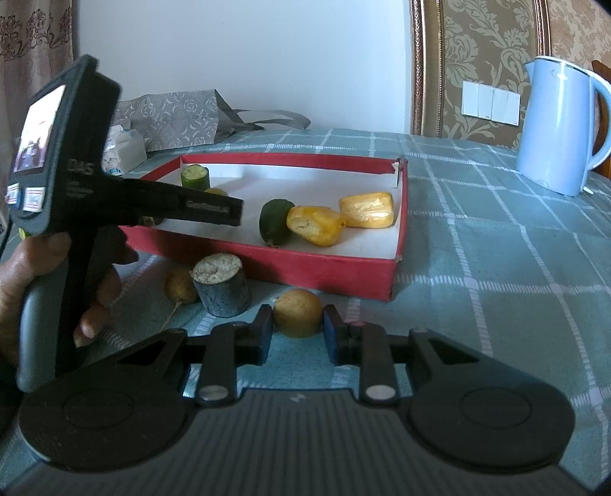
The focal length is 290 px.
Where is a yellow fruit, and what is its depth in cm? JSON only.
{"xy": [321, 226], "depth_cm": 21.9}
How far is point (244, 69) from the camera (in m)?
0.723
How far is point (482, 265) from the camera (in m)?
0.202
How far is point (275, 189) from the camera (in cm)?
33.5
